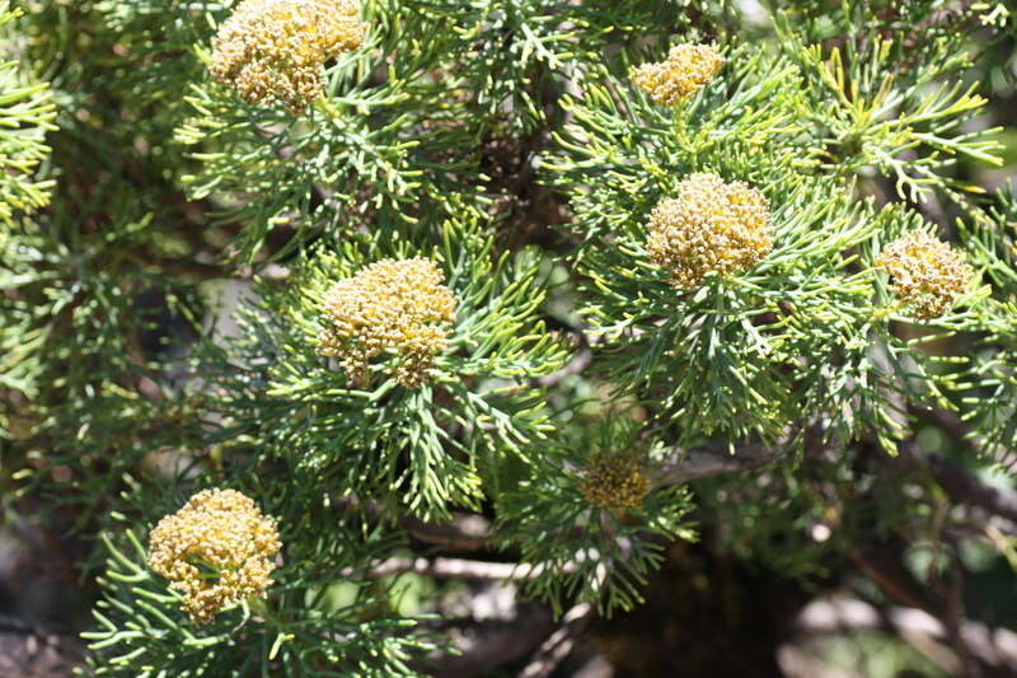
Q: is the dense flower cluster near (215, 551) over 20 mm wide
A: yes
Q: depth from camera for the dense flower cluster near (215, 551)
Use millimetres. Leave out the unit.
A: 618
